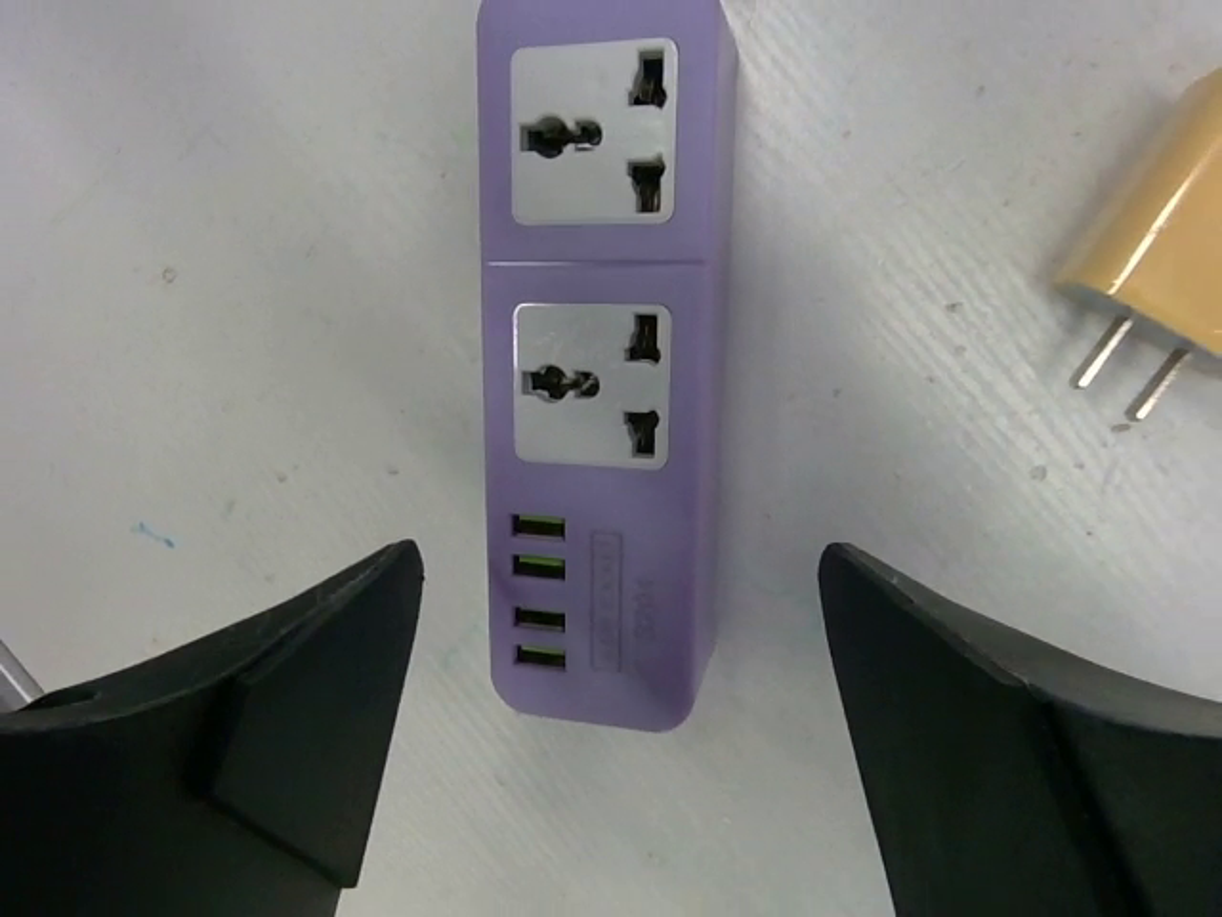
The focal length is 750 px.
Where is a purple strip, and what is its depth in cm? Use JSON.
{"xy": [594, 287], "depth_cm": 15.1}
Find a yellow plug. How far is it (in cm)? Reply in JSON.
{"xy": [1156, 249], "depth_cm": 12.8}
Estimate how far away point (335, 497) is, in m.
0.21
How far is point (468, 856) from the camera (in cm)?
22.6
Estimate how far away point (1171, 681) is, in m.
0.17
